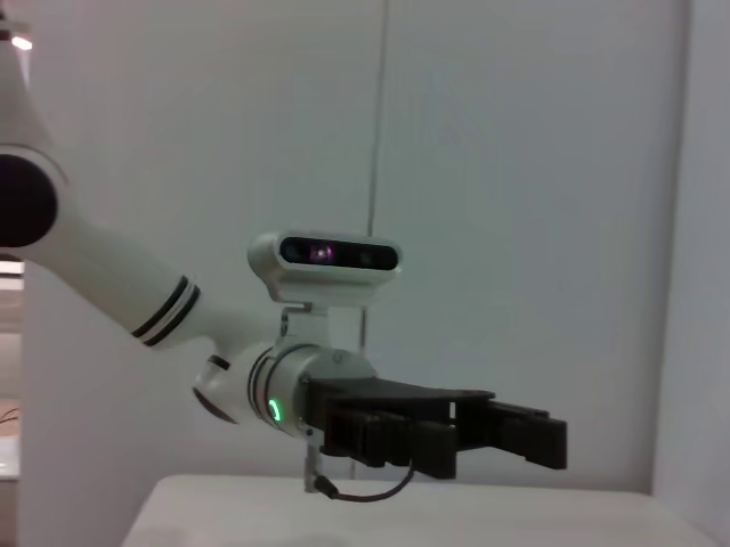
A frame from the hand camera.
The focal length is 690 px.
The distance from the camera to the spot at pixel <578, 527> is 72.9 cm.
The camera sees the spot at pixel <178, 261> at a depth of 75.1 cm.
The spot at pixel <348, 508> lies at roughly 71.9 cm from the camera.
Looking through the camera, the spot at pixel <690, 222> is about 78.4 cm away.
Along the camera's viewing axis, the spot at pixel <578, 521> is 74.2 cm out.
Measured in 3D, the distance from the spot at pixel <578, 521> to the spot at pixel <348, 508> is 24.6 cm.
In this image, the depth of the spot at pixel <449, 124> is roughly 77.6 cm.
